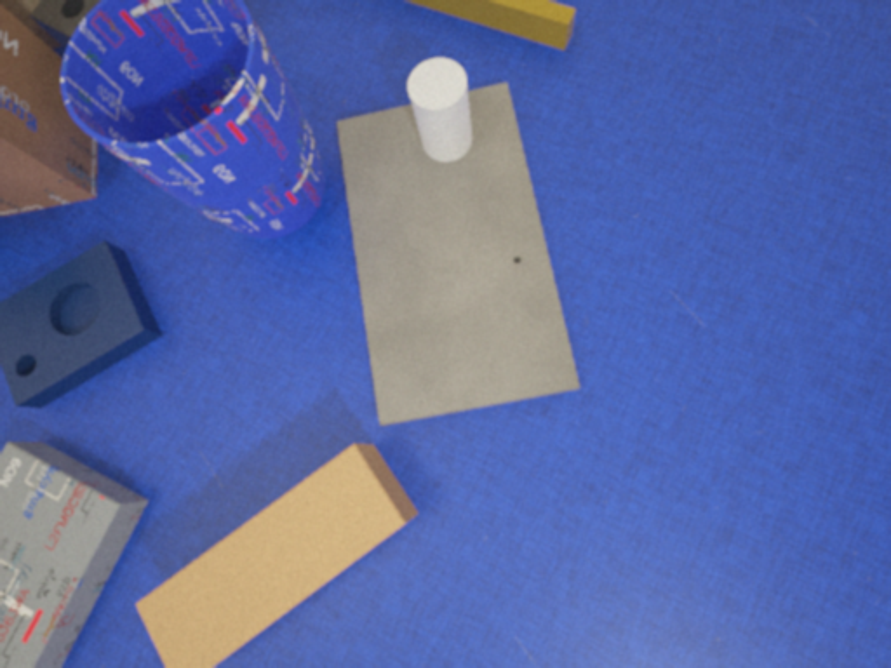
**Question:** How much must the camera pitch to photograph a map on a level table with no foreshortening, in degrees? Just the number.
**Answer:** 14

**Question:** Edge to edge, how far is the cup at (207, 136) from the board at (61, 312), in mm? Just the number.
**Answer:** 61

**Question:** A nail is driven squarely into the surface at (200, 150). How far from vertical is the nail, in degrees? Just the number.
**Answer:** 90

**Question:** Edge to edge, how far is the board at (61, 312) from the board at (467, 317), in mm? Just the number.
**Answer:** 122

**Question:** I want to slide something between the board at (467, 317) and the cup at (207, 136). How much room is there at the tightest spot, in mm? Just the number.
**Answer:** 12

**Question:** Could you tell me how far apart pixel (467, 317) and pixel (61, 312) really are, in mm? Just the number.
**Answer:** 238

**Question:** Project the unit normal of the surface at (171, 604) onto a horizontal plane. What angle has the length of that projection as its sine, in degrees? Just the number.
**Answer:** 0

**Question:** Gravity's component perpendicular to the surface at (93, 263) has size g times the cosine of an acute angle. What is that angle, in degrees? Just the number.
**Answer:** 0

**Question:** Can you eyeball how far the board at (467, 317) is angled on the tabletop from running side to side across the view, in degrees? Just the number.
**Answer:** 80

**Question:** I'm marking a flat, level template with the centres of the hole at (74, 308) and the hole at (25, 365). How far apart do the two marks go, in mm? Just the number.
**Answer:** 40

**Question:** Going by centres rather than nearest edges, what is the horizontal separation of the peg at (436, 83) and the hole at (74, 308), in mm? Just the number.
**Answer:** 233

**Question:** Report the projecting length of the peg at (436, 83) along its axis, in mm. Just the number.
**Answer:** 47

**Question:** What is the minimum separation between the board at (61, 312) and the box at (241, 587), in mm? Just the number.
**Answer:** 125

